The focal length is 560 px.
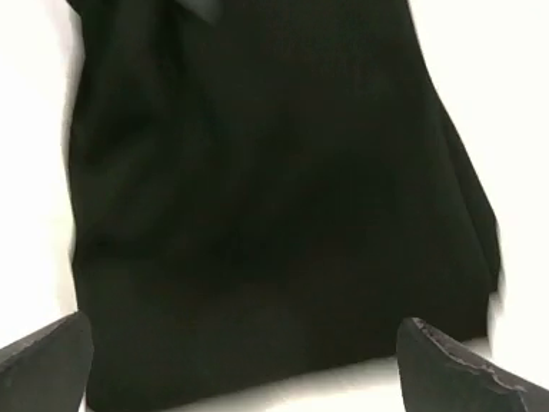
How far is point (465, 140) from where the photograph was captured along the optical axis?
1.312 ft

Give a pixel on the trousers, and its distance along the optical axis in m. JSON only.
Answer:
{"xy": [266, 160], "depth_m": 0.340}

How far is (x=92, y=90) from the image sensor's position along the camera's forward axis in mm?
353

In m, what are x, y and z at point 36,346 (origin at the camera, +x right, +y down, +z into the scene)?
(-0.050, 0.029, 0.113)

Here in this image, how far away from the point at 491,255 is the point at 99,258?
0.25m

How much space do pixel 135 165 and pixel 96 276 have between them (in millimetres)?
70

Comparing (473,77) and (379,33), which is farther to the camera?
(473,77)

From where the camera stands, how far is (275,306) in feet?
1.06

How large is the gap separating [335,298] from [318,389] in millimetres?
60

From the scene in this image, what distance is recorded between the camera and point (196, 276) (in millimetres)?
325

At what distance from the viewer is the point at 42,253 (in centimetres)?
34.7

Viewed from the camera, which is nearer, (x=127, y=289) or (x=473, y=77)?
(x=127, y=289)

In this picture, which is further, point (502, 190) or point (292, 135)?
point (502, 190)

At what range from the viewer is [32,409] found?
108 millimetres

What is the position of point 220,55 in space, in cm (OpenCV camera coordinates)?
(-3.3, -9.0, 35.0)

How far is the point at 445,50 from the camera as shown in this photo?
0.42 m

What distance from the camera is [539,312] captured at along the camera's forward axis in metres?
0.37

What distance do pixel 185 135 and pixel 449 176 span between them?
167mm
